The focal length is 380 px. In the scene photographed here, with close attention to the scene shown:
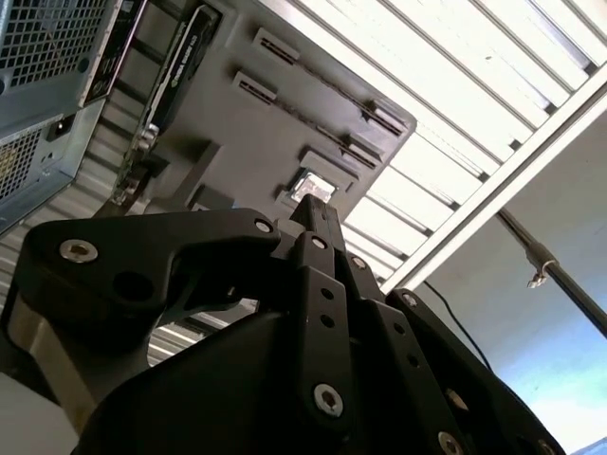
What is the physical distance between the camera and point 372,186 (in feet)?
1.232

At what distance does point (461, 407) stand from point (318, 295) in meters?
0.041

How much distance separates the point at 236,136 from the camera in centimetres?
34.2

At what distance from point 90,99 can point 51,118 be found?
5.0cm

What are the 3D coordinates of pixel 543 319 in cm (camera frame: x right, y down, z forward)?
(97.9, 37.8, 150.8)

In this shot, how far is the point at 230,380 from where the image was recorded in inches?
2.59

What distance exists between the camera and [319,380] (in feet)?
0.211

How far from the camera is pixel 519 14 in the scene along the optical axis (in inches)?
11.66

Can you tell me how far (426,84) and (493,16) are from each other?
0.228 ft

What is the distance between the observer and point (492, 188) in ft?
1.232

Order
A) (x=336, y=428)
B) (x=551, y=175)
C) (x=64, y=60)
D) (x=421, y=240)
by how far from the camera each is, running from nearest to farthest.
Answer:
(x=336, y=428) < (x=64, y=60) < (x=421, y=240) < (x=551, y=175)

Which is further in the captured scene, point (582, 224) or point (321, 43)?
point (582, 224)

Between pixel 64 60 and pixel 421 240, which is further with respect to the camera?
pixel 421 240

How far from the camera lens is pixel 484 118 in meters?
0.340

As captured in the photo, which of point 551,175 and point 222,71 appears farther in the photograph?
point 551,175

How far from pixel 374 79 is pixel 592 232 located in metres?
1.230

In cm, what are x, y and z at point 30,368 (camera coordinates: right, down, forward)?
(-5.2, 2.7, 7.1)

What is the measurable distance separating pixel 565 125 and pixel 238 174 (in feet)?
1.012

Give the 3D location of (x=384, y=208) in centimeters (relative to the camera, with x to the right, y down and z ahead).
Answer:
(8.5, -1.9, 38.9)

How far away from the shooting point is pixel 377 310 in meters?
0.096

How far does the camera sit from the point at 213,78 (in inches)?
12.42

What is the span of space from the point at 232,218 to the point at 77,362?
55mm

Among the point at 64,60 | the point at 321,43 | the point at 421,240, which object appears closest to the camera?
the point at 64,60
